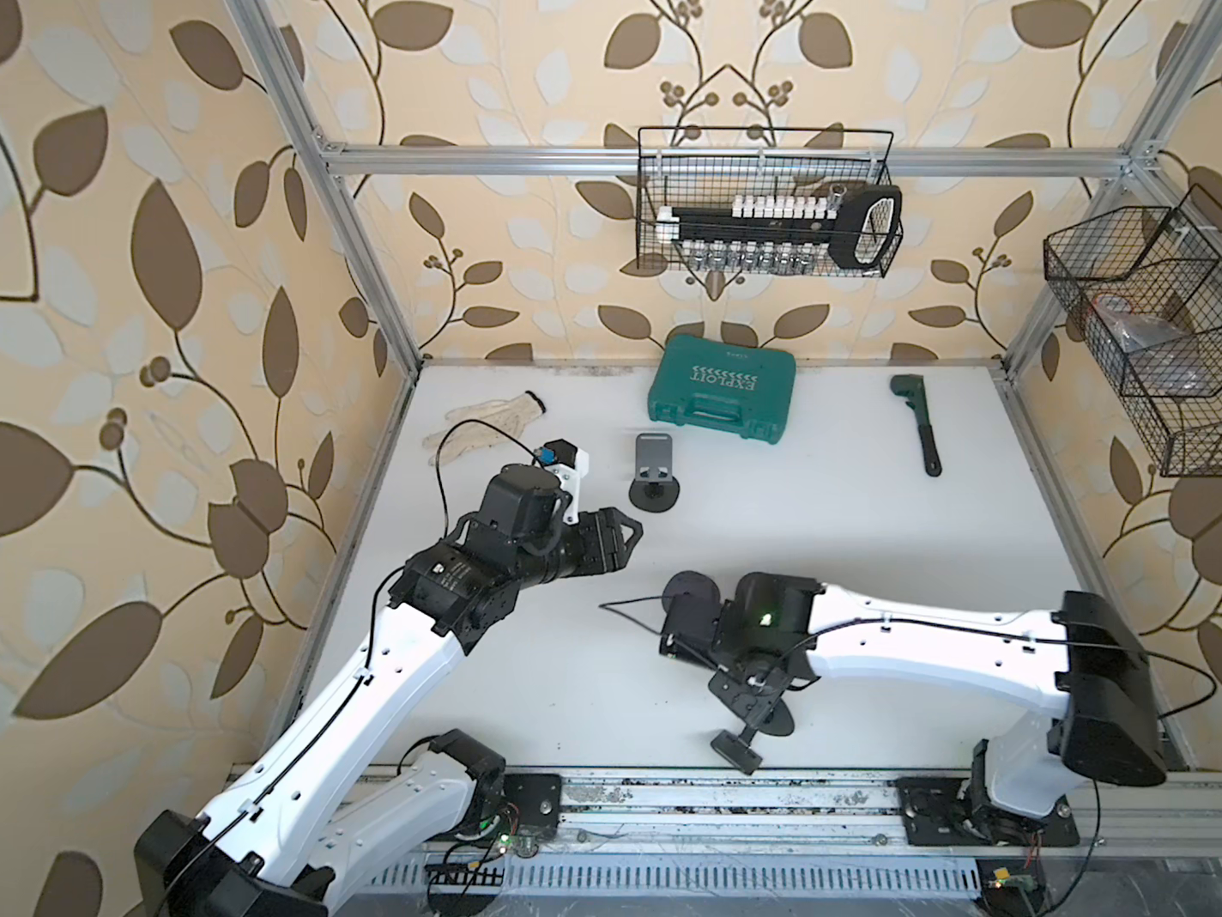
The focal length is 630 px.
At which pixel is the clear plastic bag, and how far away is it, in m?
(1161, 358), 0.715 m
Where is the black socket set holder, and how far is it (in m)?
(771, 233), 0.850 m
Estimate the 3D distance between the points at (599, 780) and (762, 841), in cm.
20.7
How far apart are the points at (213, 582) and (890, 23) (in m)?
1.082
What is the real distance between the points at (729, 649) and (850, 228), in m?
0.568
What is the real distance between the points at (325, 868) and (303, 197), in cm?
86.4
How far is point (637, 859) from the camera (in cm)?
72.5
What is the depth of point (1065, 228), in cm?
84.8
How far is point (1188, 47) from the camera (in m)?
0.808
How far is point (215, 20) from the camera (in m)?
0.760
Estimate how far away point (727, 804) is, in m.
0.765
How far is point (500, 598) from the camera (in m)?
0.531
